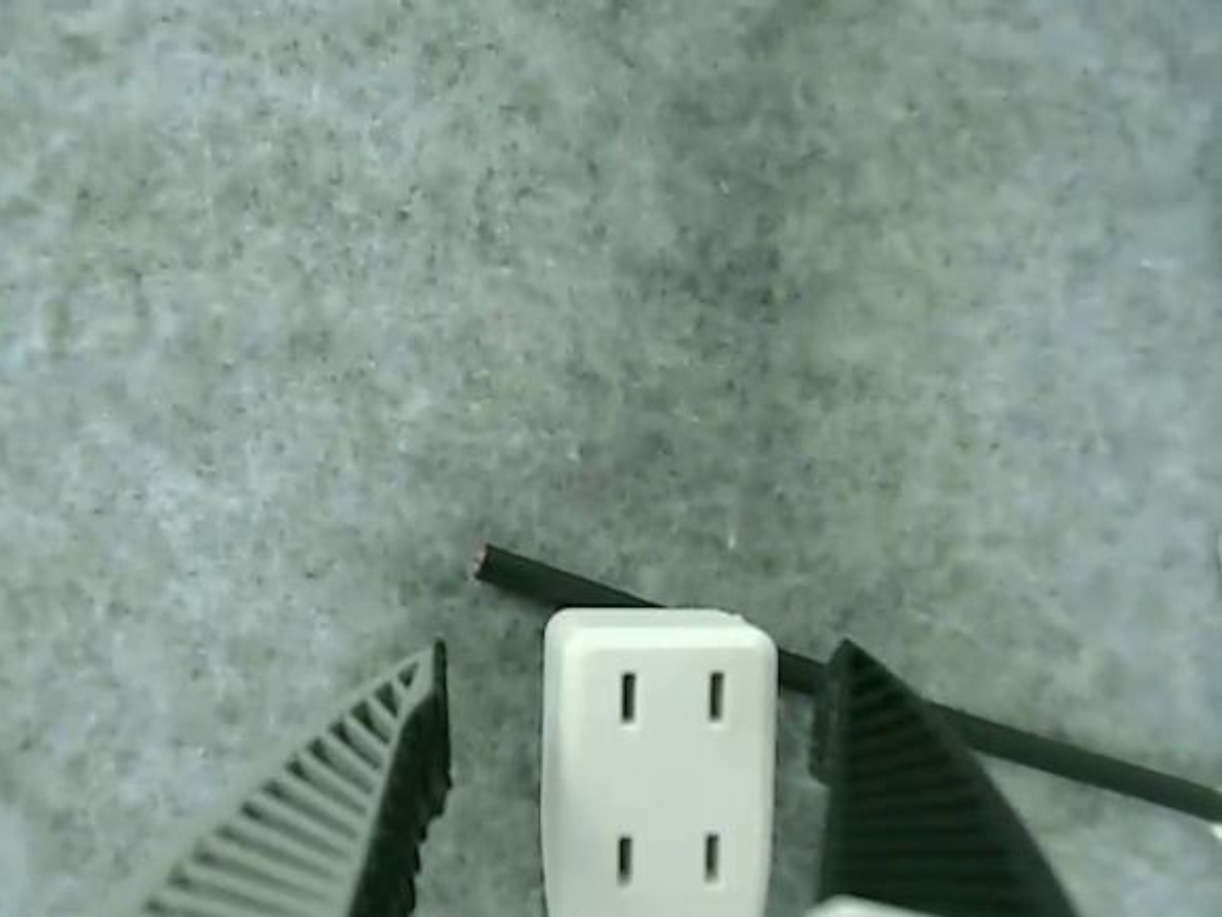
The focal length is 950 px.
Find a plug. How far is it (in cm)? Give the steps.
Position in the image: (659, 695)
Edges: (541, 809), (772, 809)
Apparent size = 772 - 541 = 231 px
True size ≈ 3.1 cm
Depth = focal length · true size / apparent size = 950 · 3.1 / 231 = 12.7 cm
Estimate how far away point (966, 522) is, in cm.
15.8
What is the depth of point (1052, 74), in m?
0.164
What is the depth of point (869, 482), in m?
0.156
